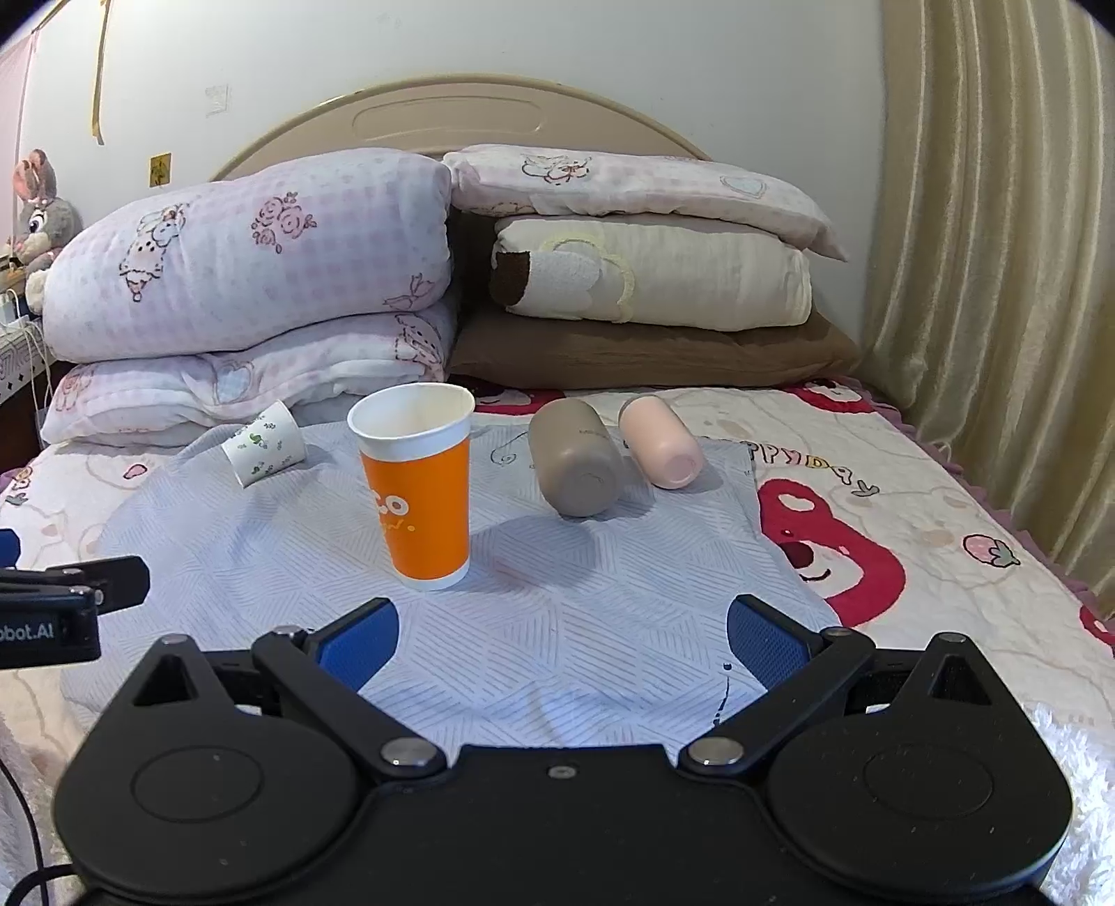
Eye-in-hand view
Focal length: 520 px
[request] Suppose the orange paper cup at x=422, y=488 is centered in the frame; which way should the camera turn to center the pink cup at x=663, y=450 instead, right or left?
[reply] right
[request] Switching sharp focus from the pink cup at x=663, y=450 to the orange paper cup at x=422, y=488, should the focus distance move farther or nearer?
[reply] nearer
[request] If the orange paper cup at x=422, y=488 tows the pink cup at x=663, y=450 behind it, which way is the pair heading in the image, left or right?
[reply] left
